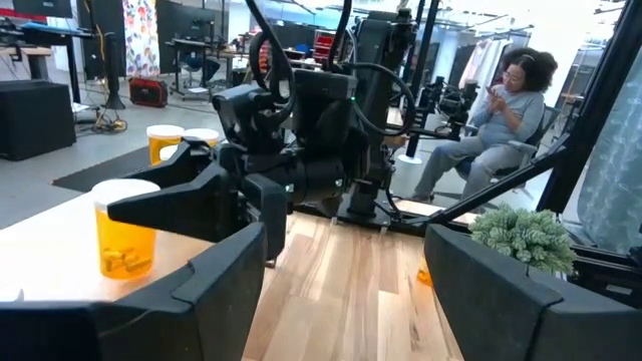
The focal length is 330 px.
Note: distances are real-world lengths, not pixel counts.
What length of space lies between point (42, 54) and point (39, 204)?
184.0 centimetres

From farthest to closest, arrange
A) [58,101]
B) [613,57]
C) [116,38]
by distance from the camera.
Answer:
1. [116,38]
2. [58,101]
3. [613,57]

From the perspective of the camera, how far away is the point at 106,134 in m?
3.325

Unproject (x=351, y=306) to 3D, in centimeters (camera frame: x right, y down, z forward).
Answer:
(4.2, 18.3, 48.0)

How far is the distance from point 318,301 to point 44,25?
426.0 cm

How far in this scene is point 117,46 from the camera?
3.813 meters

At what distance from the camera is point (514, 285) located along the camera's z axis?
66 millimetres

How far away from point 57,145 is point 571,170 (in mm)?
3578

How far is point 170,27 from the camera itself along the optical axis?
16.145ft

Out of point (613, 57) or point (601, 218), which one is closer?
point (613, 57)

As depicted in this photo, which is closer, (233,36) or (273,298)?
(273,298)

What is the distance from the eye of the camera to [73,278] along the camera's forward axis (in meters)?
0.263

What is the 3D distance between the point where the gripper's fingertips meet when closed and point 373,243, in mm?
556

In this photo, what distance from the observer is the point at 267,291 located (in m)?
0.486

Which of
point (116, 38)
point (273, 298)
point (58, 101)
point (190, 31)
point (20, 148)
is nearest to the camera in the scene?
point (273, 298)

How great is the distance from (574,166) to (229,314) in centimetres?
71.3

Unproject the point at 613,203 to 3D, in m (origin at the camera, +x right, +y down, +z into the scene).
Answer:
(2.242, 0.154, 2.479)

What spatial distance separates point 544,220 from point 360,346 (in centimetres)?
36.7

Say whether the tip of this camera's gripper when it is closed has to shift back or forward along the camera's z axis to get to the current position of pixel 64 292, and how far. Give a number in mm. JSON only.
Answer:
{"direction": "forward", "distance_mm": 140}

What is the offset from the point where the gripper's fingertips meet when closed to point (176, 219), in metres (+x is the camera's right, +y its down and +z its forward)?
(-0.111, 0.006, 0.113)

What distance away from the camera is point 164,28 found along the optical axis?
16.137 feet

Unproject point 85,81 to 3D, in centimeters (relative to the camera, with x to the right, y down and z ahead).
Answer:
(-285.6, -122.2, 386.4)

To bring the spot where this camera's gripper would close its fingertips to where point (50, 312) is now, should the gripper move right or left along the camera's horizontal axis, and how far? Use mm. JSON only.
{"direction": "left", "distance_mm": 40}

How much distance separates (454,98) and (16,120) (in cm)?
310.6

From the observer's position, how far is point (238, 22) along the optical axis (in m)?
4.955

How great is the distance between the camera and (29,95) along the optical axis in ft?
8.250

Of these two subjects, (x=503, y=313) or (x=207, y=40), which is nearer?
(x=503, y=313)
